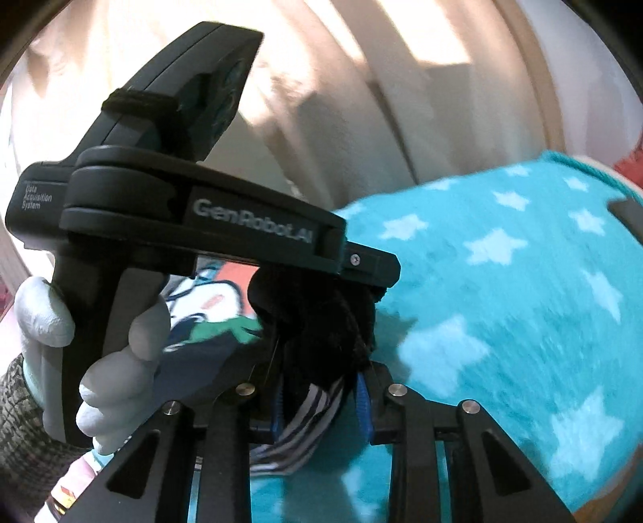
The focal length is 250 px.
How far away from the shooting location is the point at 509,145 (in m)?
0.302

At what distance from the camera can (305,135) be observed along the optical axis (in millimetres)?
342

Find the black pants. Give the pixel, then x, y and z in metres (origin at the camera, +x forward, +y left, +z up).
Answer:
(318,322), at (0.111, 0.000, -0.020)

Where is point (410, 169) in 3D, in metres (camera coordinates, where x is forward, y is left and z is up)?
(0.368, -0.158, 0.183)

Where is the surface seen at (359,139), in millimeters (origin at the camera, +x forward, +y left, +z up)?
(345, -67, 219)

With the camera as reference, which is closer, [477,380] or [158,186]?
[158,186]

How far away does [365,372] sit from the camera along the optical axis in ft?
0.310

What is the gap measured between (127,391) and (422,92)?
47.1 cm

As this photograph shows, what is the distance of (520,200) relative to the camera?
0.224 metres

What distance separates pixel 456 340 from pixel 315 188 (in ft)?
1.082

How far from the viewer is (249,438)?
6.2 centimetres

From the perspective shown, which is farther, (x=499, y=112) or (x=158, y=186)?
(x=499, y=112)

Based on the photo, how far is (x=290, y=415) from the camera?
0.101m

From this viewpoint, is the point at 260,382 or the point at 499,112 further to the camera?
the point at 499,112

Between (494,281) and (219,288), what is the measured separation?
0.354 meters

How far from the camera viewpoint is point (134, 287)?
77 millimetres

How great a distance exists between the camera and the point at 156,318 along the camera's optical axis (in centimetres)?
8.4

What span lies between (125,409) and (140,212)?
86mm
